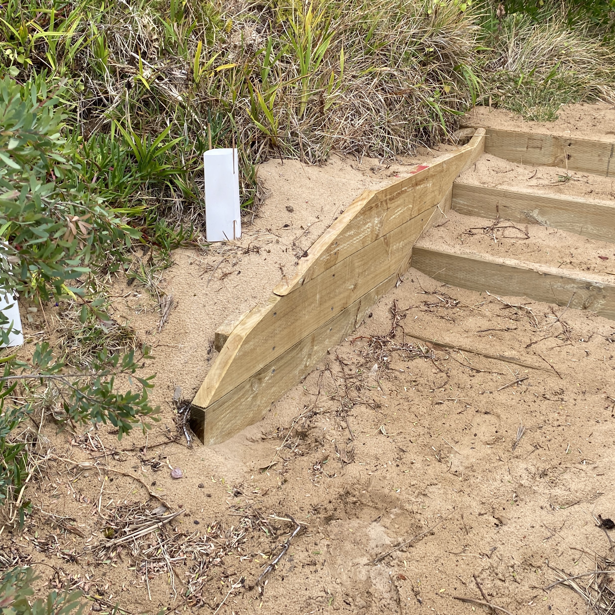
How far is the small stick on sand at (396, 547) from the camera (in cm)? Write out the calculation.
Opposite edges: (368, 564), (434, 527)
Actual size: about 25.5 cm
Size in the image = sqrt((434 - 368)^2 + (564 - 527)^2) = 76 px
Focal length: about 680 px
Depth = focal length * actual size / size in the image = 680 * 25.5 / 76 = 228.2 cm
